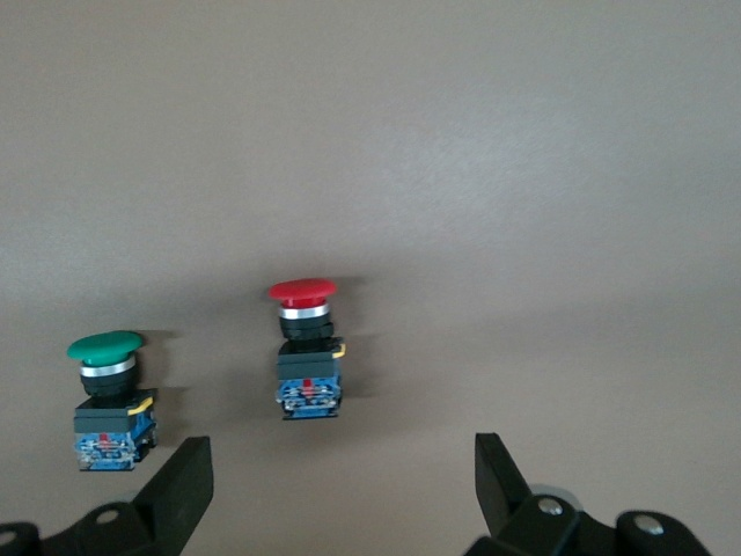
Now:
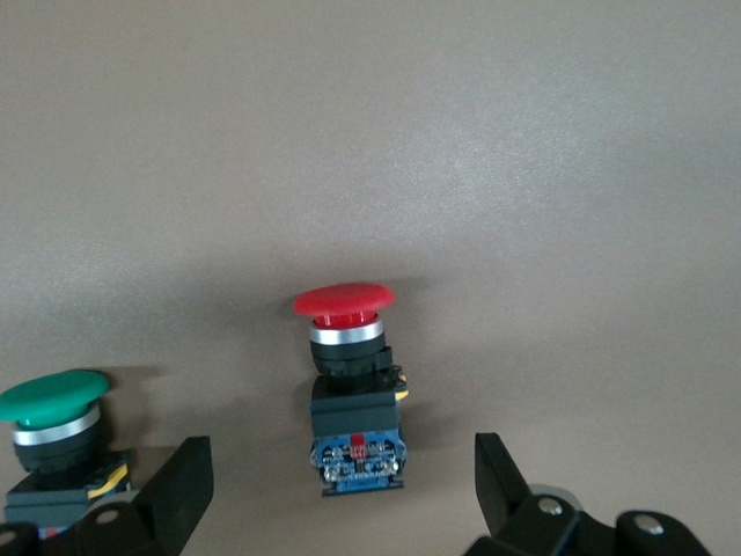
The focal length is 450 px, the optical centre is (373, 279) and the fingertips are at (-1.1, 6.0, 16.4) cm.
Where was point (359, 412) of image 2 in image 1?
[309, 365]
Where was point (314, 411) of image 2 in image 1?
[279, 363]
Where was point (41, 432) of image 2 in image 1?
[98, 369]
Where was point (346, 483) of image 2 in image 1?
[299, 412]
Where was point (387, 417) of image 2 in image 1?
[328, 369]
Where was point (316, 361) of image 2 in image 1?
[282, 330]
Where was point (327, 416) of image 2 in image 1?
[287, 366]
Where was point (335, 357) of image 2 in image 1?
[294, 327]
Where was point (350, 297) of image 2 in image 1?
[307, 288]
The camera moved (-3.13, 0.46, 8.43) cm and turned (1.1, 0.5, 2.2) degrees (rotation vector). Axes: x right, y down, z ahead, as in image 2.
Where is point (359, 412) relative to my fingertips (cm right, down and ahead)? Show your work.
Match in image 1: (309, 365)
Lens distortion: small
Corrected for the turn = (309, 365) rotated by (-1.1, -0.5, -2.2) degrees = (308, 377)
Shift in x = 308 − 359 = -51 px
Pixels from centre = 308 − 373 = -65 px
Depth = (focal length × move right − pixels from centre × move ahead) / shift = (450 × (-3.13) − (-65) × 8.43) / (-51) = (-1408.5 − (-547.95)) / (-51) = -860.55 / (-51) = 16.9 cm
Right of the camera = (x − centre x) × depth / focal length = (359 − 373) × 16.9 / 450 = -0.5 cm
Down from the camera = (y − centre y) × depth / focal length = (412 − 279) × 16.9 / 450 = 5.0 cm
Offset = (right, down, depth) − fingertips = (-0.5, 5.0, 16.9) − (-1.1, 6.0, 16.4) = (0.6, -1.0, 0.5) cm
Between the fingers? maybe
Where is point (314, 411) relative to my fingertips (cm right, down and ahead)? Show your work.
Match in image 1: (279, 363)
Lens distortion: small
Corrected for the turn = (279, 363) rotated by (-1.1, -0.5, -2.2) degrees = (278, 376)
Shift in x = 278 − 314 = -36 px
Pixels from centre = 278 − 373 = -95 px
Depth = (focal length × move right − pixels from centre × move ahead) / shift = (450 × (-3.13) − (-95) × 8.43) / (-36) = (-1408.5 − (-800.85)) / (-36) = -607.65 / (-36) = 16.9 cm
Right of the camera = (x − centre x) × depth / focal length = (314 − 373) × 16.9 / 450 = -2.2 cm
Down from the camera = (y − centre y) × depth / focal length = (411 − 279) × 16.9 / 450 = 5.0 cm
Offset = (right, down, depth) − fingertips = (-2.2, 5.0, 16.9) − (-1.1, 6.0, 16.4) = (-1.1, -1.0, 0.5) cm
Between the fingers? maybe
